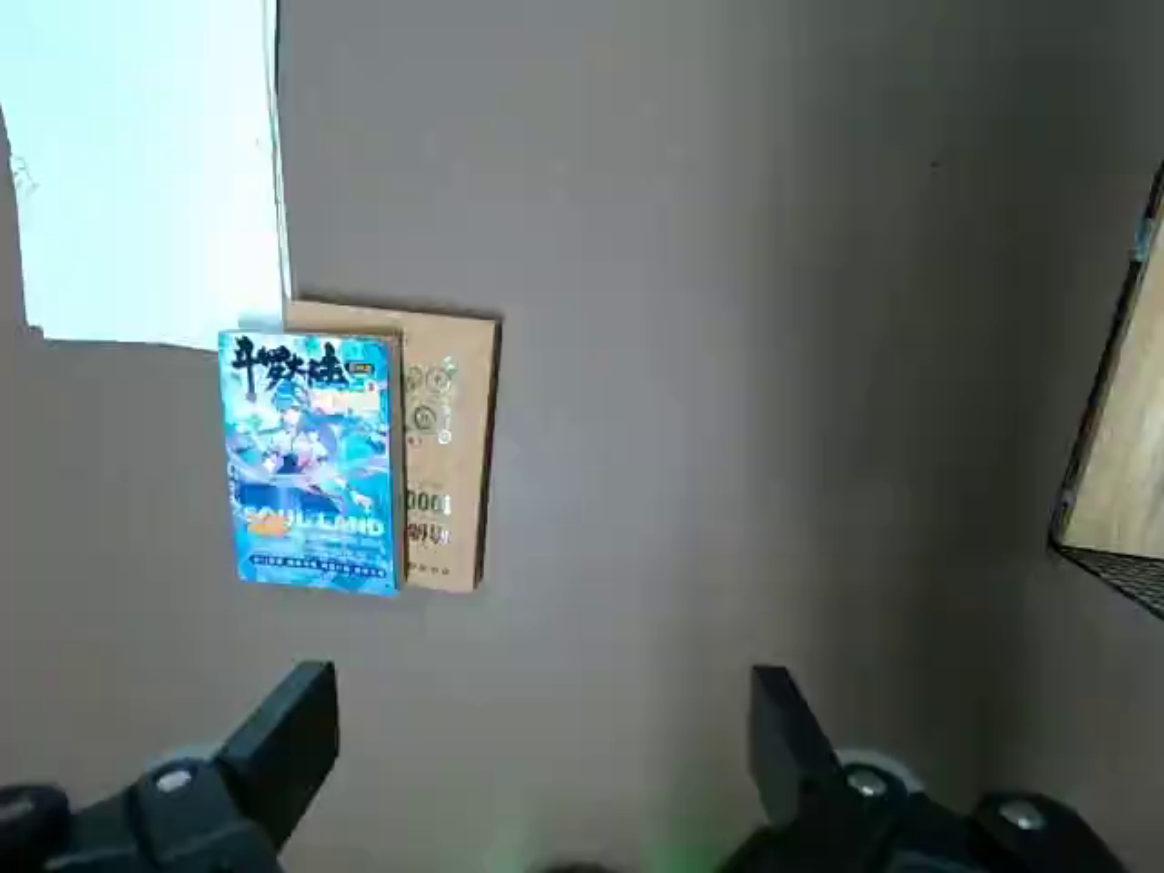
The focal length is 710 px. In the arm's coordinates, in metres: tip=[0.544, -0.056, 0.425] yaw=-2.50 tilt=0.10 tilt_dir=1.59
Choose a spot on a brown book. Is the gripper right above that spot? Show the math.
Brown book: pixel (446, 446)
Spot straight below the gripper: (615, 399)
Gap right in the picture ≈ -0.137 m
Gap up in the picture ≈ -0.038 m
Picture right, in the arm's axes = (cos(yaw), sin(yaw)) = (cos(-2.50), sin(-2.50)) = (-0.801, -0.598)
Picture up, in the arm's axes = (-sin(yaw), cos(yaw)) = (0.598, -0.801)
Move = gap right × picture right + gap up × picture up = -0.137 × (-0.801, -0.598) + (-0.038) × (0.598, -0.801) = (0.087, 0.112) m
Goal = tip + move = (0.544, -0.056) + (0.087, 0.112) = (0.631, 0.056) m
Distance to move = √(0.087² + 0.112²) = 0.142 m
Lined up (within 0.02 m)? 0.142 ≥ 0.02, so no
